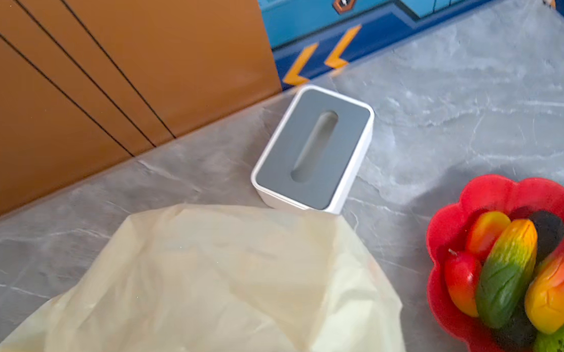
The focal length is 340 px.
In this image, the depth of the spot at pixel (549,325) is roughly 30.8 cm.
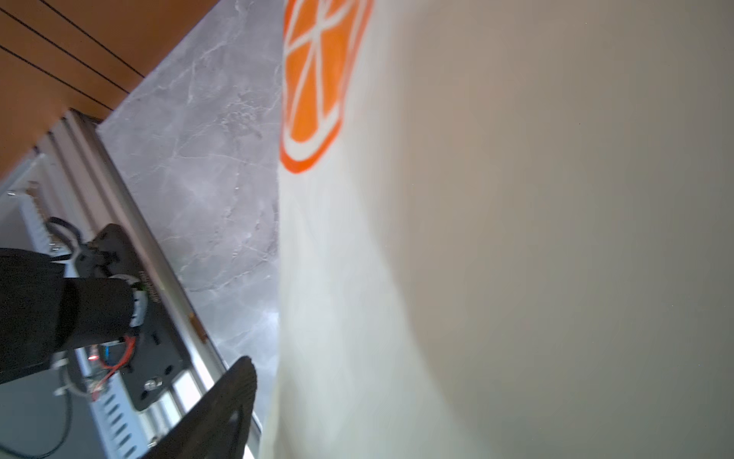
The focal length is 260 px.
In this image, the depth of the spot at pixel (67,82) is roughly 36.8 cm.
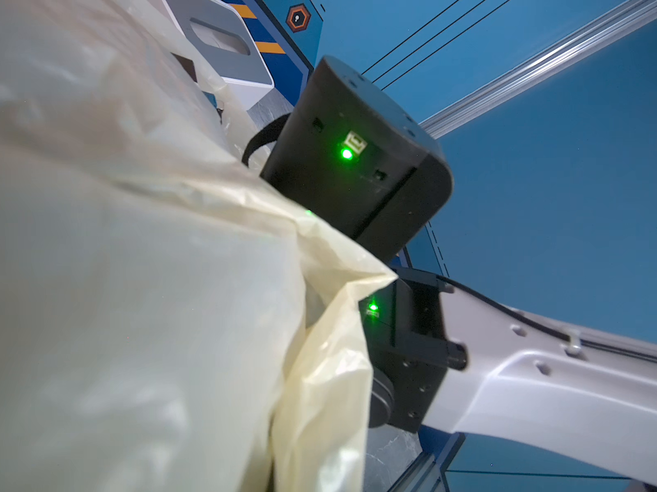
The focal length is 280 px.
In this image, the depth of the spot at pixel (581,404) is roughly 12.6 cm.
